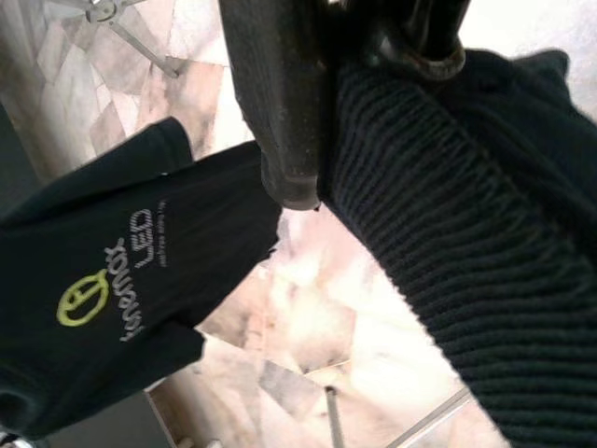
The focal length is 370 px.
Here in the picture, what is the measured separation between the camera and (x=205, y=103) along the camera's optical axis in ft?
3.550

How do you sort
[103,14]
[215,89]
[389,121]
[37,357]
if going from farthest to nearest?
[215,89]
[103,14]
[37,357]
[389,121]

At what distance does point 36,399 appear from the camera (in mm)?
451

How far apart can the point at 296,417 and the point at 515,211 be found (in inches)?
55.26

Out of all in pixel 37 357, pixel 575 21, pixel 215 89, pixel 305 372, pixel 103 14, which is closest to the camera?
pixel 37 357

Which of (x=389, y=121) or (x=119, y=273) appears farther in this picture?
(x=119, y=273)

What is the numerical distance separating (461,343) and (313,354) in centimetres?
114.1

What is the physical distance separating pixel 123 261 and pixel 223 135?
0.672 meters

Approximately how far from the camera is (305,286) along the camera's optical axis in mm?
1077

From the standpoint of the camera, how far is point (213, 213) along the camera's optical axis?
23.12 inches

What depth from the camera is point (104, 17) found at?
0.728 metres

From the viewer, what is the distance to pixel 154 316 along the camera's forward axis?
23.91 inches

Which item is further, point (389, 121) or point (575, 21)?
point (575, 21)

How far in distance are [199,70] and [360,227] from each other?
44.05 inches

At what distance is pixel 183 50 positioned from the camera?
3.504ft

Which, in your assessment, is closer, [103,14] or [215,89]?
[103,14]

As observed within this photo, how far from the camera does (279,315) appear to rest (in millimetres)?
1180

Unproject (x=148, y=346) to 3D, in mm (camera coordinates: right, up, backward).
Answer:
(-250, -204, -629)

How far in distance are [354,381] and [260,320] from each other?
1.172 feet

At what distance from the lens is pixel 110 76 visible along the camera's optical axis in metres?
1.298

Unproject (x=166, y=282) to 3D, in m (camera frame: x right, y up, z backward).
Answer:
(-0.206, -0.089, -0.590)

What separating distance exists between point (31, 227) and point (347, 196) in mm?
377

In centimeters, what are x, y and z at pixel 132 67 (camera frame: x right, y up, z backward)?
(-53.3, 51.7, -121.4)
